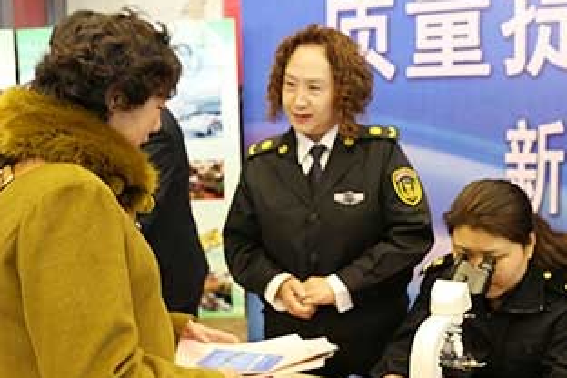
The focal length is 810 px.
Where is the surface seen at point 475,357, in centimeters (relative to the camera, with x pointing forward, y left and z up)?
(163, -39, -34)

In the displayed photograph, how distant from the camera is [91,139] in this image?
114cm

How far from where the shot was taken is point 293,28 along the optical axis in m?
3.48

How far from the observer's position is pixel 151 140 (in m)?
2.38

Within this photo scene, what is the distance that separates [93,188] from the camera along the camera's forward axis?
1.07 meters

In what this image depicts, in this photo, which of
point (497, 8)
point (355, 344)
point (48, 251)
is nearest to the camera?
point (48, 251)

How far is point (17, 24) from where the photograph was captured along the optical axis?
198 inches

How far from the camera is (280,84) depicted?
2.06 meters

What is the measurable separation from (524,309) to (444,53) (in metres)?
1.77

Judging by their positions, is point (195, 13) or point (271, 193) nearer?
point (271, 193)

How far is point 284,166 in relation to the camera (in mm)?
2020

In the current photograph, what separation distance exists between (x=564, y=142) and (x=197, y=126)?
1719 mm

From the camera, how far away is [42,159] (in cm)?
112

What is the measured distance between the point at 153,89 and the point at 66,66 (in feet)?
0.43

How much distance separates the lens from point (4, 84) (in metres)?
4.18

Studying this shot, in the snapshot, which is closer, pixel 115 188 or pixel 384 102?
pixel 115 188

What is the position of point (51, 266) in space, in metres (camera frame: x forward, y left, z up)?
(1.03, 0.30, -0.10)

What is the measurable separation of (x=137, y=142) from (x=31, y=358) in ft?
1.15

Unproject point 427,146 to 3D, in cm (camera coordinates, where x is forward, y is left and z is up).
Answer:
(325, -58, 17)

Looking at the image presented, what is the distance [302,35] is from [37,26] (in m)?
3.61

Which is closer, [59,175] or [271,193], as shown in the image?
[59,175]

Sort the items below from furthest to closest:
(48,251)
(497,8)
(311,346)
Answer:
(497,8) > (311,346) > (48,251)

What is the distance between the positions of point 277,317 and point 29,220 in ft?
3.47
